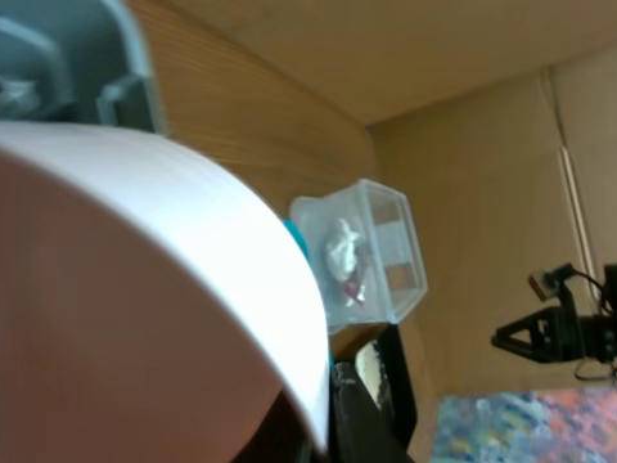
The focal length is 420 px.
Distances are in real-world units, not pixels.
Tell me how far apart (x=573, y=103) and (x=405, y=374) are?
2.661ft

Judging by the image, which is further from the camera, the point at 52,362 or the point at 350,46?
the point at 350,46

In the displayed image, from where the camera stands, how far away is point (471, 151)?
111.4cm

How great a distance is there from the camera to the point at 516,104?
1.067 meters

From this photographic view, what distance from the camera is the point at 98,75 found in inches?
7.84

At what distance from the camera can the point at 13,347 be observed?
134 mm

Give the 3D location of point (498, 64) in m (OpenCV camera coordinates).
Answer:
(0.394, -0.346, 0.847)

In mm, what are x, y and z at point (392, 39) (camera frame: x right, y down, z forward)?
(125, -285, 614)

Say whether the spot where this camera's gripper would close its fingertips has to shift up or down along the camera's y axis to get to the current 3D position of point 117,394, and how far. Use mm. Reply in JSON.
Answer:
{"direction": "down", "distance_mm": 21}

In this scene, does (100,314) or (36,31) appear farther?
(36,31)

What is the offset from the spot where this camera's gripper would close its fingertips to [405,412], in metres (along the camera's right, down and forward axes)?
(0.174, 0.295, 0.656)

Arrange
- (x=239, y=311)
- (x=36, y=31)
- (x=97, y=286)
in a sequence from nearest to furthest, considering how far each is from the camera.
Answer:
(x=239, y=311) → (x=97, y=286) → (x=36, y=31)

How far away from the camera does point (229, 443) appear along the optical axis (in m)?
0.134

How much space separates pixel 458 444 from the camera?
117.0cm

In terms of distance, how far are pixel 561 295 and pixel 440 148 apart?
2.161 ft

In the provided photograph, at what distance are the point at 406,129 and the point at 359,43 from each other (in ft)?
1.984

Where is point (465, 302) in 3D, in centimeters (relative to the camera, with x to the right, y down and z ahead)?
(43.8, 19.8, 114.2)

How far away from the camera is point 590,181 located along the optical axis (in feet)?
3.340

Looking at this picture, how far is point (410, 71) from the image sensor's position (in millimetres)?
770

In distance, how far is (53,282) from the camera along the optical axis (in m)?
0.135

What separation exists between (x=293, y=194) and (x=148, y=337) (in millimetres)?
443

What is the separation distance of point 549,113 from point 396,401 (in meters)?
0.818

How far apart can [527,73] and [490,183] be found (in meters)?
0.292

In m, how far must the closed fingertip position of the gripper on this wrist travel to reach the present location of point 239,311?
0.037

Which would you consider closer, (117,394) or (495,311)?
(117,394)

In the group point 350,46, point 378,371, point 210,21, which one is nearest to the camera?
point 210,21

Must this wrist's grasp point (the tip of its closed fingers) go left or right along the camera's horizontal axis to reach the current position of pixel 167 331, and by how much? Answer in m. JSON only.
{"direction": "left", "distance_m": 0.049}
